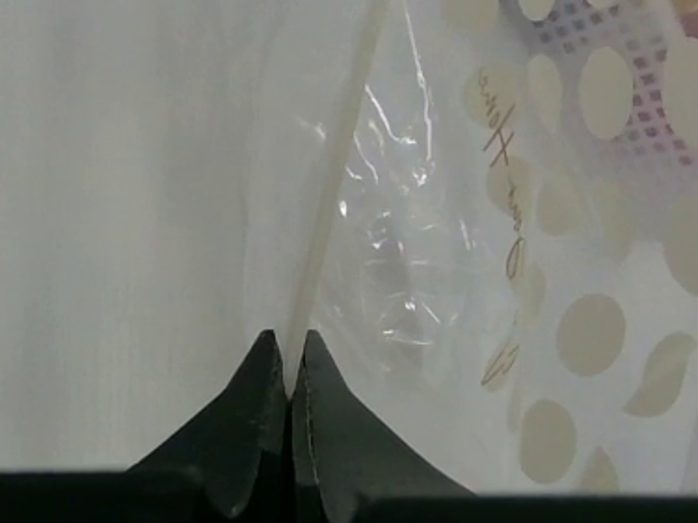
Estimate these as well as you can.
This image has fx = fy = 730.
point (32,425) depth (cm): 25.6
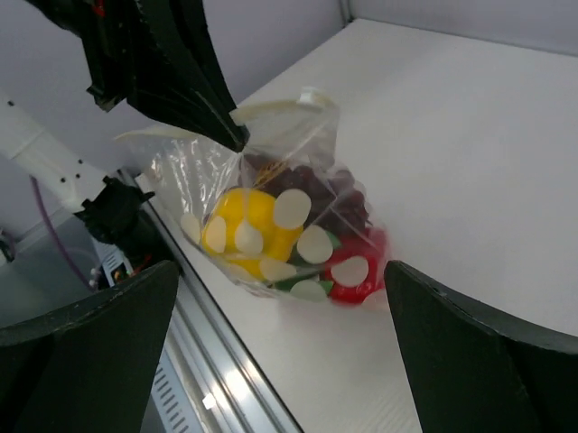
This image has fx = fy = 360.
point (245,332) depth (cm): 47.2
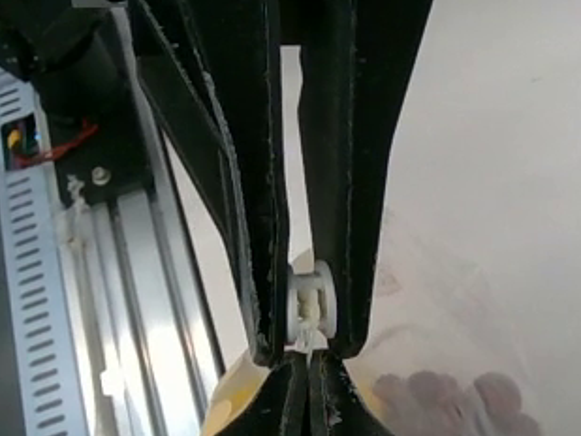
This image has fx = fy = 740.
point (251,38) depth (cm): 11.8
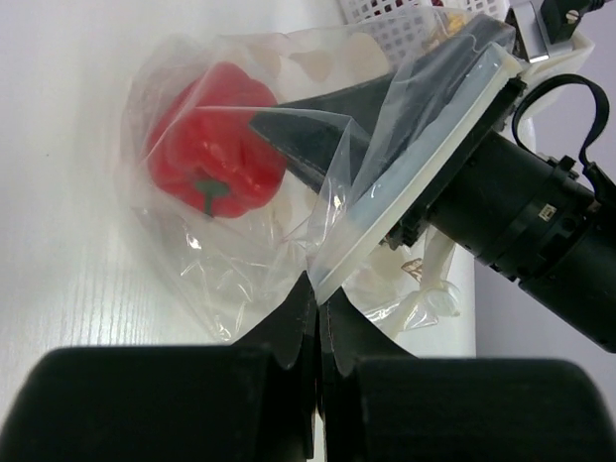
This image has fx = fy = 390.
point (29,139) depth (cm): 20.3
